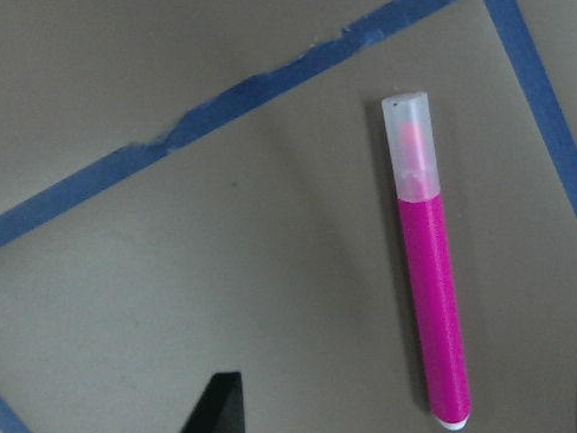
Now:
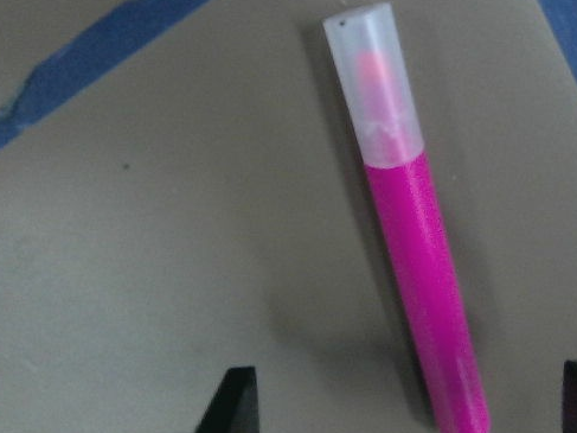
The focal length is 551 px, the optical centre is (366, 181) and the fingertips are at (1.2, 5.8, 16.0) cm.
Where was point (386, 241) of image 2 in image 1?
[407, 256]
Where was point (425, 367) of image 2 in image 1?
[426, 358]
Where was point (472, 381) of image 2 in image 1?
[460, 372]
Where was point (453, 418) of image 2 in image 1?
[443, 399]
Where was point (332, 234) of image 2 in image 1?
[368, 247]
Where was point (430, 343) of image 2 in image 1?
[431, 339]
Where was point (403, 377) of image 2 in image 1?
[407, 365]
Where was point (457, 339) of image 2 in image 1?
[453, 338]
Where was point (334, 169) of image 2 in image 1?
[376, 200]
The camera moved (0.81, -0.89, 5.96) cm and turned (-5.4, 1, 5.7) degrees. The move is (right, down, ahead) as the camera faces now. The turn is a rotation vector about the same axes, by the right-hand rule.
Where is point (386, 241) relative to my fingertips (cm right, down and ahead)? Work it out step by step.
In image 1: (407, 256)
Lens distortion: small
Without the rotation = (407, 256) rotated by (5.4, -1, -5.7) degrees = (402, 200)
Parallax in y = 200 − 241 = -41 px
Pixels from centre = 200 − 181 = 19 px
Depth = (focal length × move down − pixels from centre × move ahead) / parallax = (551 × (-0.89) − 19 × 5.96) / (-41) = (-490.39 − 113.24) / (-41) = -603.63 / (-41) = 14.7 cm
Right of the camera = (x − centre x) × depth / focal length = (386 − 366) × 14.7 / 551 = 0.5 cm
Down from the camera = (y − centre y) × depth / focal length = (241 − 181) × 14.7 / 551 = 1.6 cm
From the fingertips = (right, down, depth) − fingertips = (0.5, 1.6, 14.7) − (1.2, 5.8, 16.0) = (-0.7, -4.2, -1.3) cm
Would the fingertips close on that exact spot? no
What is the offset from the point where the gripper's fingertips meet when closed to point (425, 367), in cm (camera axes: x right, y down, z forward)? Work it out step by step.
In image 1: (426, 358)
Lens distortion: small
Without the rotation = (426, 358) rotated by (5.4, -1, -5.7) degrees = (429, 296)
Parallax in y = 296 − 367 = -71 px
Pixels from centre = 296 − 181 = 115 px
Depth = (focal length × move down − pixels from centre × move ahead) / parallax = (551 × (-0.89) − 115 × 5.96) / (-71) = (-490.39 − 685.4) / (-71) = -1175.79 / (-71) = 16.6 cm
Right of the camera = (x − centre x) × depth / focal length = (425 − 366) × 16.6 / 551 = 1.8 cm
Down from the camera = (y − centre y) × depth / focal length = (367 − 181) × 16.6 / 551 = 5.6 cm
From the fingertips = (right, down, depth) − fingertips = (1.8, 5.6, 16.6) − (1.2, 5.8, 16.0) = (0.6, -0.2, 0.6) cm
Would the fingertips close on that exact spot? maybe
